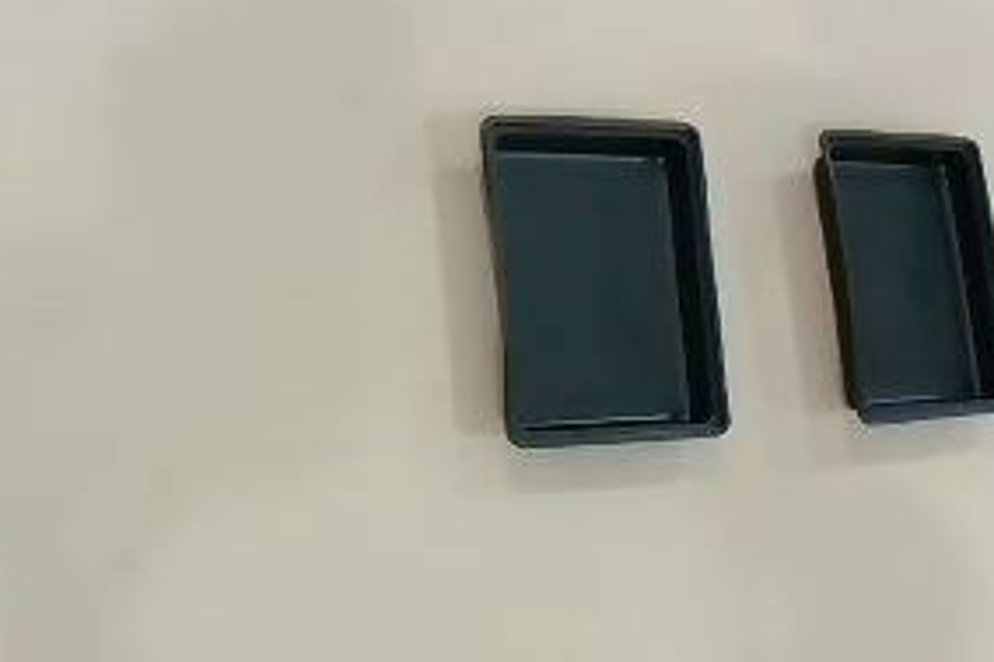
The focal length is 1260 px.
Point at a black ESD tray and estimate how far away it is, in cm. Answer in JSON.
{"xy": [600, 222], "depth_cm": 73.5}
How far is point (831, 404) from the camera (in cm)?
77.9
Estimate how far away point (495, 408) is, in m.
0.714
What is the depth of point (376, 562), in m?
0.691
